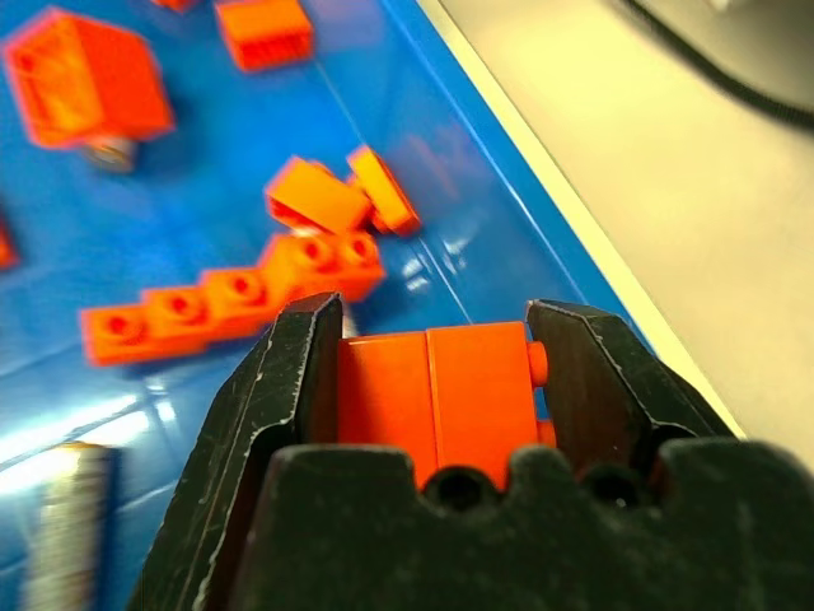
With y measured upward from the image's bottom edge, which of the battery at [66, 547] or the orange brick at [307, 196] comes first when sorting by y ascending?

The battery.

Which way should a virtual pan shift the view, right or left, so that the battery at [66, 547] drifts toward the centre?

Left.

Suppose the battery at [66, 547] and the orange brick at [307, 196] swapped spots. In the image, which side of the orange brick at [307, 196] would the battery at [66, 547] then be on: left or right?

Right.

